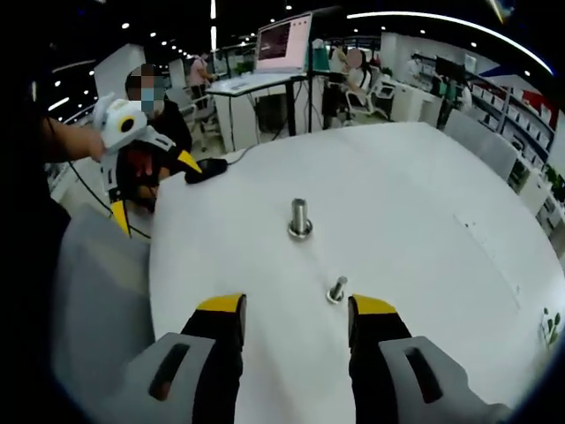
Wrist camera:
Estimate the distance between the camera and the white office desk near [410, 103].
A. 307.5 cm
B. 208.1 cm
B
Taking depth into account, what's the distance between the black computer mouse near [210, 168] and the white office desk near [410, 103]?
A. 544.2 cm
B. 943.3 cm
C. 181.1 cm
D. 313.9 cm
D
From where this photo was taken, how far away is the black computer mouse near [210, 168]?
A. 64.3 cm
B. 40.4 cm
B
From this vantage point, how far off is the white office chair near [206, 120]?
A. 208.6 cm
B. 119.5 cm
A
